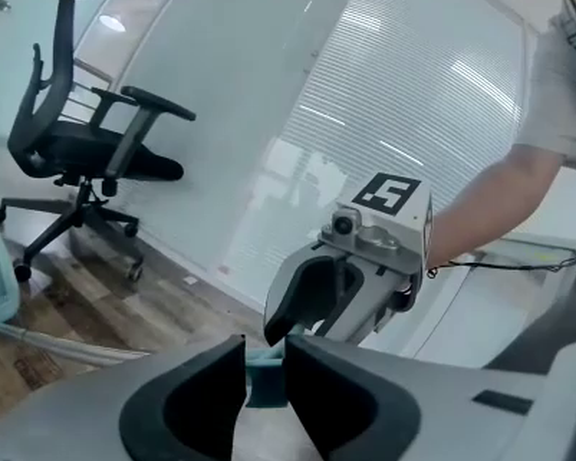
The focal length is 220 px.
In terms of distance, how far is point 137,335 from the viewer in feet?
1.641

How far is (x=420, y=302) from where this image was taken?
0.976m

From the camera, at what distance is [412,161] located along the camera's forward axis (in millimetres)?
905

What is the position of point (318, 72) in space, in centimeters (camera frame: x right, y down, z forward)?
(15.8, -74.3, 89.4)

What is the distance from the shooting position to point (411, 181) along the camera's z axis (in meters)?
0.193

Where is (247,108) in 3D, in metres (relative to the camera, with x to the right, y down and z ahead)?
(-0.181, -0.584, 0.938)

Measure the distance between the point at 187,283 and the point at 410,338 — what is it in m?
1.136

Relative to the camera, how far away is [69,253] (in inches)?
23.21

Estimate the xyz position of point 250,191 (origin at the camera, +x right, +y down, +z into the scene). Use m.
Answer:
(-0.170, -0.180, 0.976)

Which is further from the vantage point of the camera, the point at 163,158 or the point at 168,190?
the point at 168,190

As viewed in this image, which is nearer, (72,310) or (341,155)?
(72,310)

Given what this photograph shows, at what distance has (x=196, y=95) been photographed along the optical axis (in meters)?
0.950

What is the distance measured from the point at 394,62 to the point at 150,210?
57.69 inches

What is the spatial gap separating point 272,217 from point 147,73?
115.1 cm

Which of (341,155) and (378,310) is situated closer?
(378,310)

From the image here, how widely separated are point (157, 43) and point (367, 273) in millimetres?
1638

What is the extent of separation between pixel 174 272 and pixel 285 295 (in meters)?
0.933

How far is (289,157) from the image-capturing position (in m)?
0.946

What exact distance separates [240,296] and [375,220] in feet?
3.059

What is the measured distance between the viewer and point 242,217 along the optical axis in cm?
99.0

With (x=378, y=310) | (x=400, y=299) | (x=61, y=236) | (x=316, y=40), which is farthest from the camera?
(x=316, y=40)

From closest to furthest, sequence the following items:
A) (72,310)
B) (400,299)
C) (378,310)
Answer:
1. (378,310)
2. (400,299)
3. (72,310)

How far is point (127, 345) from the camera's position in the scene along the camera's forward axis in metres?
0.449
